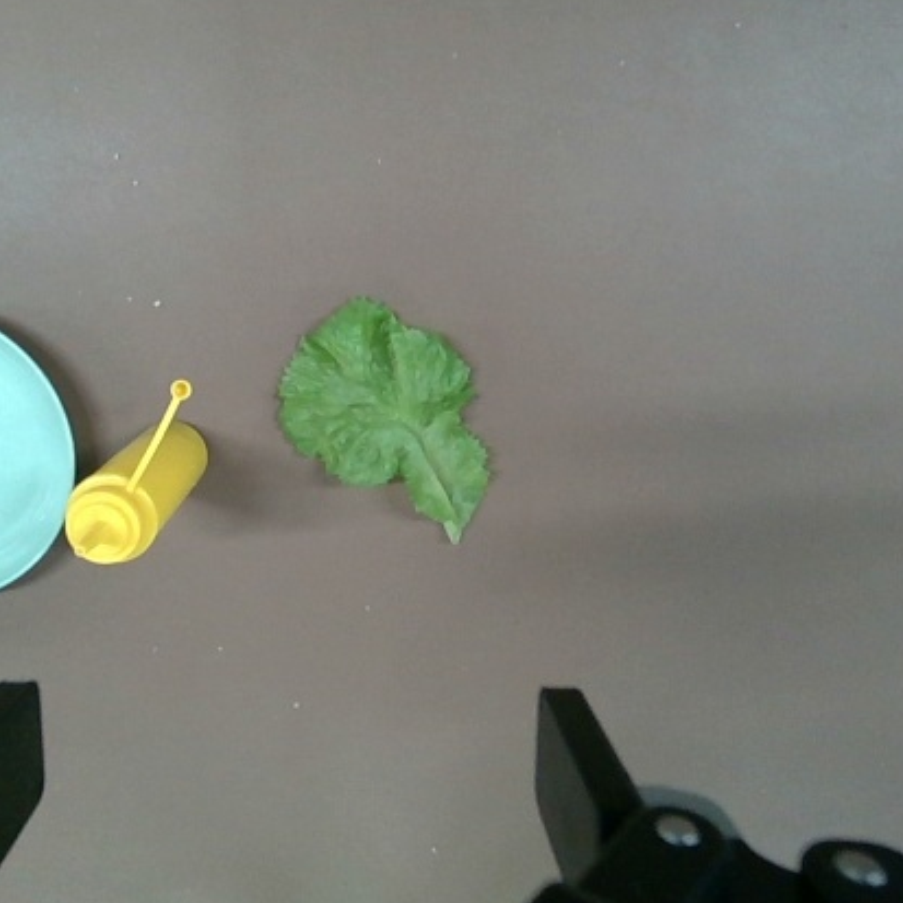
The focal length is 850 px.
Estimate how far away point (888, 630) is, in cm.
57.4
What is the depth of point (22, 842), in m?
0.621
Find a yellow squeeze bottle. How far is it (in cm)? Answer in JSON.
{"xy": [121, 506], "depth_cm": 41.2}
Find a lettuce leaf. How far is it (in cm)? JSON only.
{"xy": [374, 390], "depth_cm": 54.3}
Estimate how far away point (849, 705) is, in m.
0.585
